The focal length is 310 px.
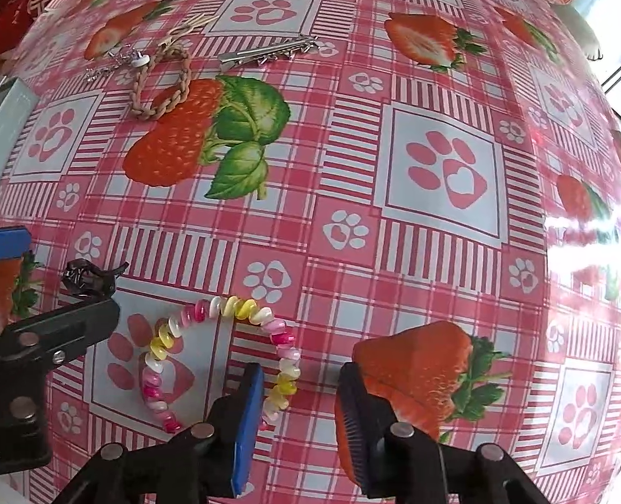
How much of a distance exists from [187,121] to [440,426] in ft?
0.643

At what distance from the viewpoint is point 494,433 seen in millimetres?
111

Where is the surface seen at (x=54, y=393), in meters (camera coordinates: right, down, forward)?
(-0.140, 0.070, 0.109)

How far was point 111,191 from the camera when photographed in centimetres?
13.4

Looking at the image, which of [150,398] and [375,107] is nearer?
[150,398]

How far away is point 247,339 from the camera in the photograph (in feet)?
0.394

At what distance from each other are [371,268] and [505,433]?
111 mm

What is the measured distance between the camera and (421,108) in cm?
15.2

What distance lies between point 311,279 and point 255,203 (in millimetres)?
42

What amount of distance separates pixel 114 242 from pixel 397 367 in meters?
0.143

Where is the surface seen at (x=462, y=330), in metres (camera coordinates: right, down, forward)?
(0.069, 0.033, 0.123)

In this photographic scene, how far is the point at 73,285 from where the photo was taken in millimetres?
112

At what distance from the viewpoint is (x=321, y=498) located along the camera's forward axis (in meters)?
0.102

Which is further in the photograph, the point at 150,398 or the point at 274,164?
the point at 274,164

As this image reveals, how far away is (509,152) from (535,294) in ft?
0.275

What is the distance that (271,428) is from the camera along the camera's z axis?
0.364ft

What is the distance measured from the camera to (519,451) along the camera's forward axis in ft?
0.354

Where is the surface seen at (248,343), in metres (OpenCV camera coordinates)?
(-0.025, 0.037, 0.120)

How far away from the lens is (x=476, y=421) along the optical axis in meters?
0.113

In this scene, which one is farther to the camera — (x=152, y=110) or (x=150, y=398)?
(x=152, y=110)

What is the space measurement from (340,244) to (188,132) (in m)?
0.098
